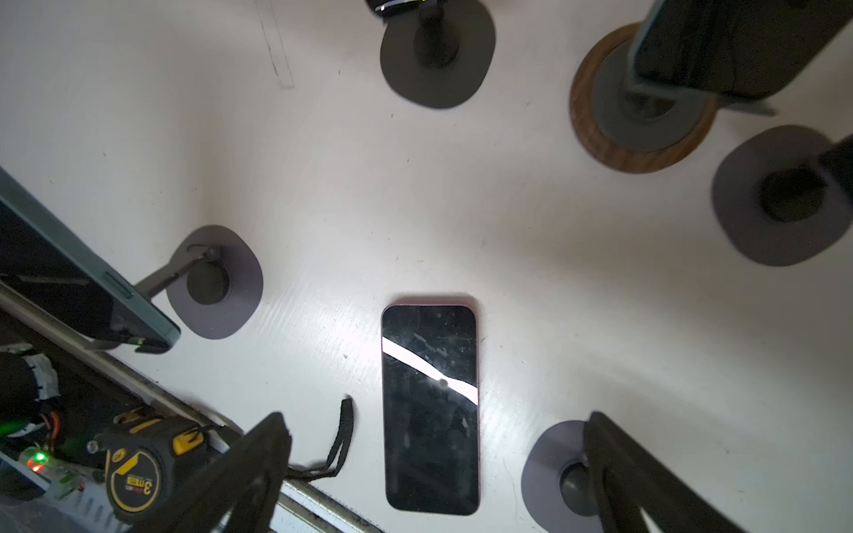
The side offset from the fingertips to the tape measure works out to 19.5 cm to the left.
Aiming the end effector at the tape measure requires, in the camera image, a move down.
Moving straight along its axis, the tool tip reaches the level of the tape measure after 6.9 cm.
